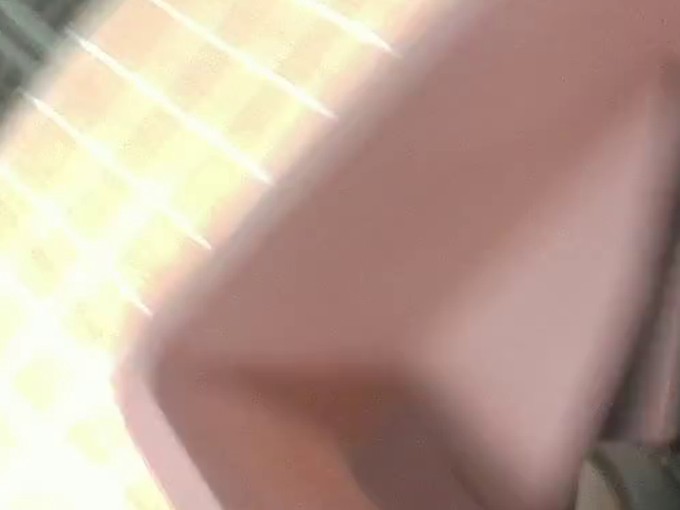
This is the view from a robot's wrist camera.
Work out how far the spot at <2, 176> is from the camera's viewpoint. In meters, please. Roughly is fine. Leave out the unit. 0.61
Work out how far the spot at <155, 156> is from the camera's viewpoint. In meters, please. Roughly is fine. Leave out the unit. 0.56
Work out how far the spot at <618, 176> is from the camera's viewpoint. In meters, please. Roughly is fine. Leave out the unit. 0.44
